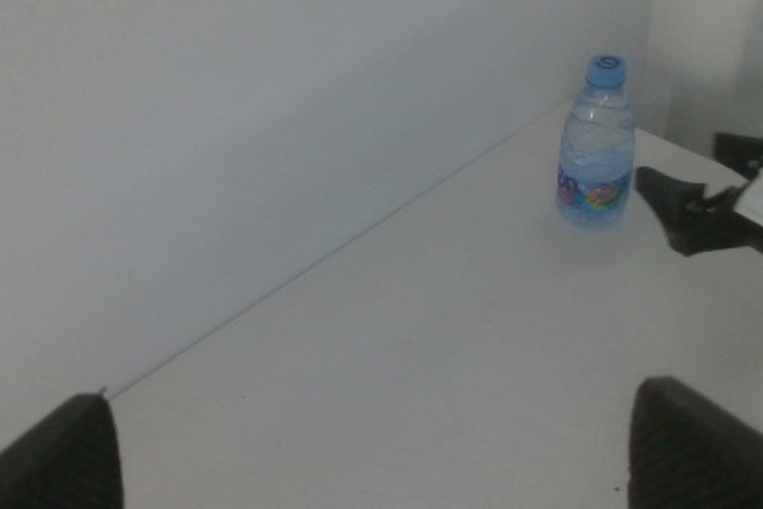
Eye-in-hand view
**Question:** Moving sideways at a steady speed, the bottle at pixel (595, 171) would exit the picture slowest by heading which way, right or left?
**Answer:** left

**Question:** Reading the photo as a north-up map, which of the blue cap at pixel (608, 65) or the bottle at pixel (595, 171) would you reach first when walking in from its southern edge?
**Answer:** the bottle

